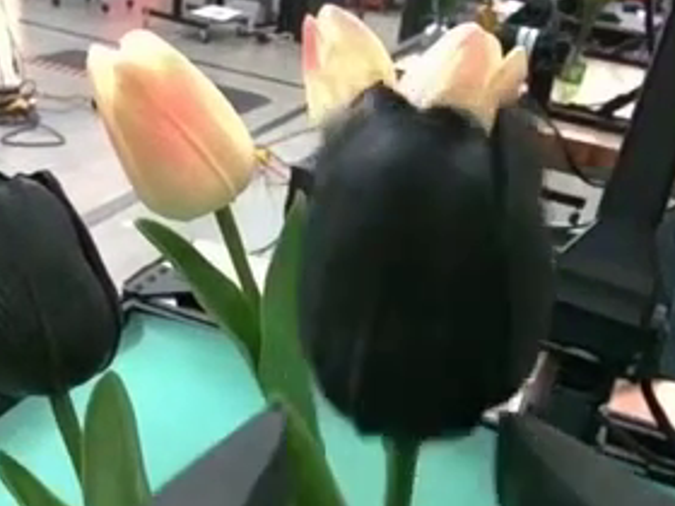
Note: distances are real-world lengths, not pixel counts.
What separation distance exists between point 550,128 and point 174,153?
1.37 metres

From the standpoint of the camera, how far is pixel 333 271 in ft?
0.33

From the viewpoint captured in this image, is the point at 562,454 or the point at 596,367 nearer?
the point at 562,454

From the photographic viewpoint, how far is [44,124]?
3.51 metres

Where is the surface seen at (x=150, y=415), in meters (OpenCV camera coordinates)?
(-0.130, 0.114, 0.535)

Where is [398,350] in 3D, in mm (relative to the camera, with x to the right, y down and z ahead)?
(8, 12, 97)

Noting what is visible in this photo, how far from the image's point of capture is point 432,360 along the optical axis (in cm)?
9.8

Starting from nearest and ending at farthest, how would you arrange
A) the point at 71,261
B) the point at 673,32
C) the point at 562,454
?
1. the point at 562,454
2. the point at 71,261
3. the point at 673,32

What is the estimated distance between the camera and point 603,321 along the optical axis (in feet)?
1.71

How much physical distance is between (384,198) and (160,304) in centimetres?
59.2

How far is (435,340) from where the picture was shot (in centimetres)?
9.7

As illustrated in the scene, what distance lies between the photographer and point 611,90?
176.3cm

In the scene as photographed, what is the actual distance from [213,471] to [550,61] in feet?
5.61

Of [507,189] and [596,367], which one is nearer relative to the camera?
[507,189]

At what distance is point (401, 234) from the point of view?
0.10 metres

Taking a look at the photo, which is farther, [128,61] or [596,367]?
[596,367]

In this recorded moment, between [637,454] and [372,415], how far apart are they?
526 millimetres

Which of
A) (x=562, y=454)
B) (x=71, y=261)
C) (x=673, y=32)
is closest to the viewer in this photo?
(x=562, y=454)

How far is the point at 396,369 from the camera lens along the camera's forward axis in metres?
0.10

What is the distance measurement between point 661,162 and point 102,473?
45.0cm

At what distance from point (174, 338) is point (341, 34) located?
408mm

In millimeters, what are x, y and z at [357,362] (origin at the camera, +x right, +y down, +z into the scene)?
(3, 14, 98)

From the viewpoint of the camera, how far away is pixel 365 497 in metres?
0.49
